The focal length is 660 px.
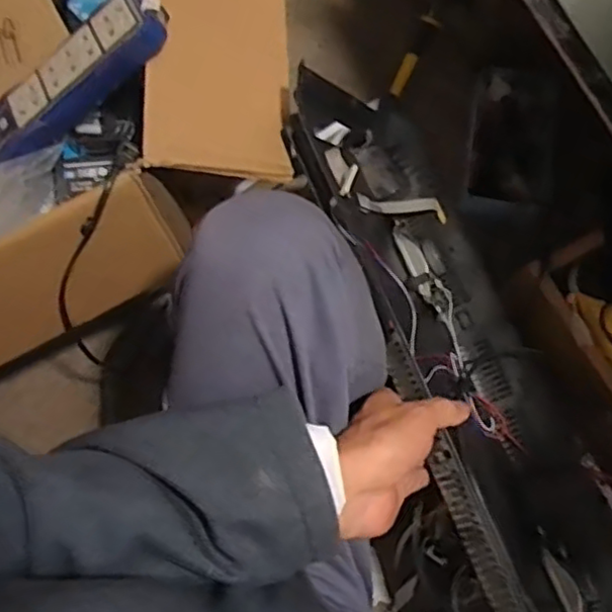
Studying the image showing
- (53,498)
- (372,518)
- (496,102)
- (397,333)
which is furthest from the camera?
(496,102)

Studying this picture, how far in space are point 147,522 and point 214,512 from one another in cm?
3.6

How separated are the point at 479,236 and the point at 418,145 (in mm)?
140

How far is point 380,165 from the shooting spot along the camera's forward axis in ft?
2.368

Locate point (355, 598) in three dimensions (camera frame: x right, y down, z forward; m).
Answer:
(0.036, 0.208, 0.492)

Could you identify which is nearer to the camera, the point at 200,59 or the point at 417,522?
the point at 200,59

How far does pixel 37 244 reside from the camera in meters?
0.547

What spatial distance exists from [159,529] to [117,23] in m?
0.409

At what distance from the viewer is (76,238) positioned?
56.4 cm

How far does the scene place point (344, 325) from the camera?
0.419 m

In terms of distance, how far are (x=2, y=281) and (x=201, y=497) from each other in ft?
0.950

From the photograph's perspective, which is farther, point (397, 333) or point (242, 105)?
point (242, 105)

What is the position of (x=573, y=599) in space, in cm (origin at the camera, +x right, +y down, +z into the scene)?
(24.6, 26.8, 63.0)

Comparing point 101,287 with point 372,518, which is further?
point 101,287

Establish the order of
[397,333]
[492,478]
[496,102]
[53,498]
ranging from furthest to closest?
[496,102] > [492,478] > [397,333] > [53,498]

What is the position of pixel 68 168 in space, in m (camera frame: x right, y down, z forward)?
(-0.215, -0.125, 0.595)

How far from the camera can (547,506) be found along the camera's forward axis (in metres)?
0.697

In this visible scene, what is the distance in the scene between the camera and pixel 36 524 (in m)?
0.345

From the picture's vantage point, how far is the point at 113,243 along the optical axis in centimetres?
56.8

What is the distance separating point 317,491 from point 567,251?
18.35 inches

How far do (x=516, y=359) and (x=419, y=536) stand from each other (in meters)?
0.222

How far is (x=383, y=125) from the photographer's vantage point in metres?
0.760

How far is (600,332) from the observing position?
67.2 cm
